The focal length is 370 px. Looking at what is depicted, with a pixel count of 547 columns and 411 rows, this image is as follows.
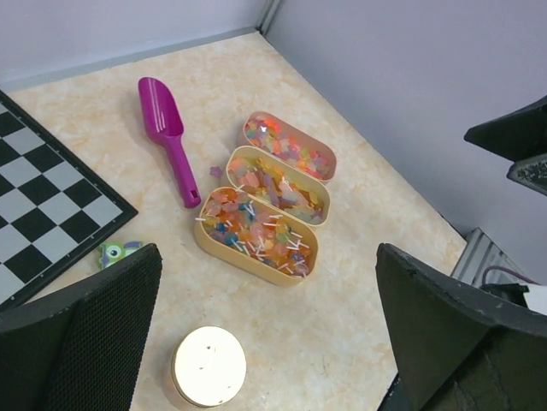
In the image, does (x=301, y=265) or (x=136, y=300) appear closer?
(x=136, y=300)

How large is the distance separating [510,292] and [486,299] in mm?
558

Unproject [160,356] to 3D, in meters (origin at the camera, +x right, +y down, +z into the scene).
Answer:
(-0.138, 0.183, 0.445)

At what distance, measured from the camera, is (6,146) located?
47.5 cm

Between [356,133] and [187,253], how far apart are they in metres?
0.521

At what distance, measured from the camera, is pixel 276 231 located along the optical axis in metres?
0.588

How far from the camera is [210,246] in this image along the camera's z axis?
0.523 m

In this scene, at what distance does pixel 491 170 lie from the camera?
791 mm

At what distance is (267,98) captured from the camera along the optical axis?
793 mm

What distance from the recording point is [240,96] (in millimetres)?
760

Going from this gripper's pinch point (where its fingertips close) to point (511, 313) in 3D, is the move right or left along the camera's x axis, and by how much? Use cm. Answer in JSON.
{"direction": "right", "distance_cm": 5.5}

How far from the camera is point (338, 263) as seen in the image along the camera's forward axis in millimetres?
639

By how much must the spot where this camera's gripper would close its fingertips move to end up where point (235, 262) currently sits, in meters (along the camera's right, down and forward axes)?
(-0.053, 0.063, 0.388)

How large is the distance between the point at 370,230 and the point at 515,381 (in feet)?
2.178

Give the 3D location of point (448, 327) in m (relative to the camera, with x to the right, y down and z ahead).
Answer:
(0.043, 0.030, 0.091)

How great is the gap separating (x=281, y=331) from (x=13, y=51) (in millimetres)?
566

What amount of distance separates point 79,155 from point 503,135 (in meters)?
0.538

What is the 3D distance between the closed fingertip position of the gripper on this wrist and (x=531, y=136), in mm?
329

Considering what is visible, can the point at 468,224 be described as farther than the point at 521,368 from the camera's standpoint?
Yes

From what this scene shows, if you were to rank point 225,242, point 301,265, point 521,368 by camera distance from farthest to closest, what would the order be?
point 301,265
point 225,242
point 521,368

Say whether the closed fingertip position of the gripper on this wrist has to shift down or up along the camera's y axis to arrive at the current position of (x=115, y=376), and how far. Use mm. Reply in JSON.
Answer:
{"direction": "down", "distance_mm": 29}

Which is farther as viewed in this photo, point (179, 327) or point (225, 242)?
point (225, 242)

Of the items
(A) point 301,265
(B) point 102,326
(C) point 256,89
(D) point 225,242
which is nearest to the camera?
(B) point 102,326

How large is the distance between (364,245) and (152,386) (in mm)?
429

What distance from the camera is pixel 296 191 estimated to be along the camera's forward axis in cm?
64.3

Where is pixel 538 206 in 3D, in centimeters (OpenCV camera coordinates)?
(54.9, 0.3, 76.5)

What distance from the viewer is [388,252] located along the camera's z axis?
13.6 cm
